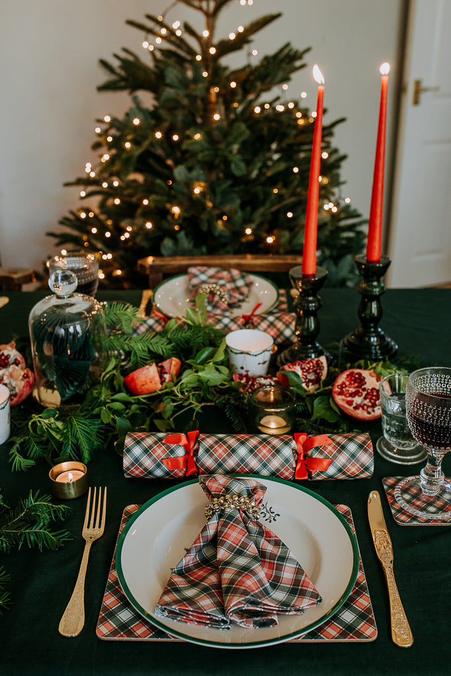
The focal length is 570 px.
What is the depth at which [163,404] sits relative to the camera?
87cm

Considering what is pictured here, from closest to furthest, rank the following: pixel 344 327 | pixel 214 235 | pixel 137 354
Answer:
pixel 137 354, pixel 344 327, pixel 214 235

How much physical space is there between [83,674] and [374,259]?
74cm

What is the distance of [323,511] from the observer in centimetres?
67

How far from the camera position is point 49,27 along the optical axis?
2.47 metres

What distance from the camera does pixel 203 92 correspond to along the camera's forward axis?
1.83m

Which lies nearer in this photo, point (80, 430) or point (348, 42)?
point (80, 430)

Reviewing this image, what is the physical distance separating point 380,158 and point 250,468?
523 mm

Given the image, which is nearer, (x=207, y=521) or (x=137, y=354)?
(x=207, y=521)

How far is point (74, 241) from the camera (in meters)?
2.38

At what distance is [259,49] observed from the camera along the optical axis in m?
2.76

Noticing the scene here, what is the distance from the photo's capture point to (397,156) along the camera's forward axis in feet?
9.82

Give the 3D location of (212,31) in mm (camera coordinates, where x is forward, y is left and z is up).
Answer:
(1923, 44, 1028)

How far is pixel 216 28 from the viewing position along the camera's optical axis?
105 inches

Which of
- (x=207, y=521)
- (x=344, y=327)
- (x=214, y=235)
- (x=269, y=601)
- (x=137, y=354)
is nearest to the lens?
(x=269, y=601)

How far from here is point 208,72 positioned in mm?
1930

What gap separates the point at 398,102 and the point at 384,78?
236 cm

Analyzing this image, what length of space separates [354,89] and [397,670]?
2.91m

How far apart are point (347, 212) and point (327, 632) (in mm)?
2021

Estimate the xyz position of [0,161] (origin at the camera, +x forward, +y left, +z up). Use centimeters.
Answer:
(272, 106, 84)

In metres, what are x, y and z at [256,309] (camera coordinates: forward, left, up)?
(1.21, -0.07, 0.06)

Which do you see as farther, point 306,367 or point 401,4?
point 401,4

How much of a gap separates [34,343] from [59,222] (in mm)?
1598
